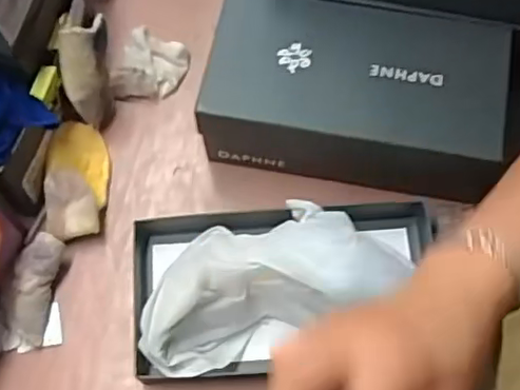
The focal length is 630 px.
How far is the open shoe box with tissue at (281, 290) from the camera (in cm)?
60.8
